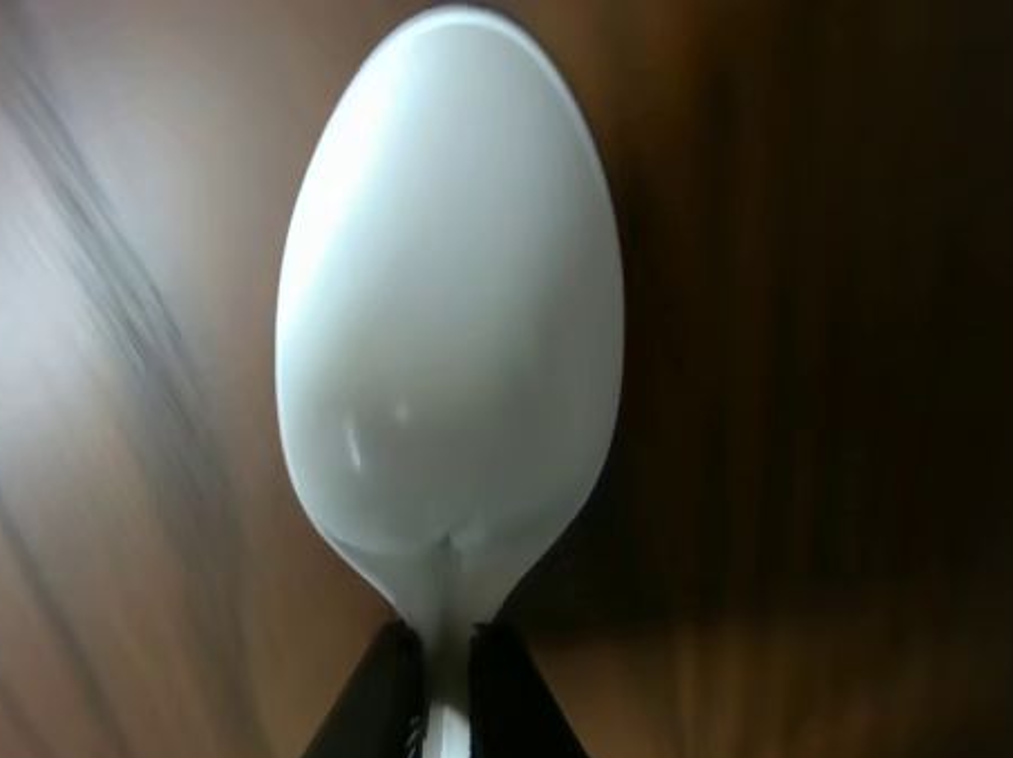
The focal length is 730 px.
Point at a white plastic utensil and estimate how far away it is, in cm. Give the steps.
Pixel: (448, 291)
Opposite edges: (278, 404), (616, 404)
Size in pixels = 616 - 278 = 338 px
Physical size ≈ 3.8 cm
Distance from the camera = focal length · physical size / size in pixels = 730 · 3.8 / 338 = 8.2 cm
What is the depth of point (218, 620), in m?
0.10
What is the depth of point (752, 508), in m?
0.10
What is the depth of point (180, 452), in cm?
8.5
